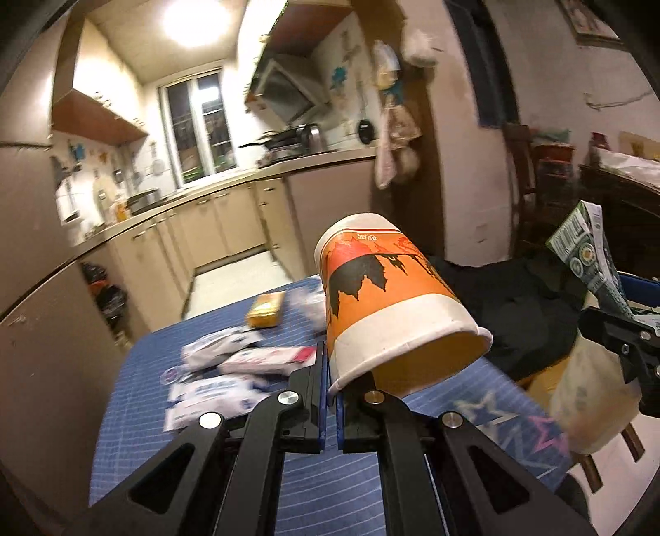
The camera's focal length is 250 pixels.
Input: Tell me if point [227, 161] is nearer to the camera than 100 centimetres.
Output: No
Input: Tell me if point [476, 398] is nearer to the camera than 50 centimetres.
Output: Yes
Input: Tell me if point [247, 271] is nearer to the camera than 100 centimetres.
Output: No
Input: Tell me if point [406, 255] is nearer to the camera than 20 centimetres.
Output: Yes
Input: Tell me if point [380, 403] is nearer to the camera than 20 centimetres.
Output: Yes
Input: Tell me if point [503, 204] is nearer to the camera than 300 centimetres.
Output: Yes
